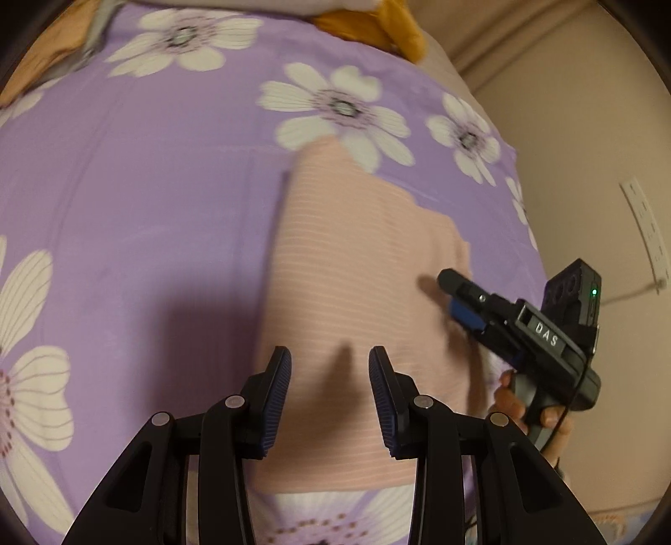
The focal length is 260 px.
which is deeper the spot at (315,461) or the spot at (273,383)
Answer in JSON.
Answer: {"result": "spot at (315,461)"}
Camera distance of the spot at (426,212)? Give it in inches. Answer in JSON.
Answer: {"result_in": 10.8}
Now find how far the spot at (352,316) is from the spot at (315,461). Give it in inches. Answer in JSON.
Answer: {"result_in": 3.7}
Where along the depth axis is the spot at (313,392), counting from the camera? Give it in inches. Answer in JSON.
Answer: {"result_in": 5.5}
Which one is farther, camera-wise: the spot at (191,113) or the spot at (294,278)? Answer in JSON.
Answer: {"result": "spot at (191,113)"}
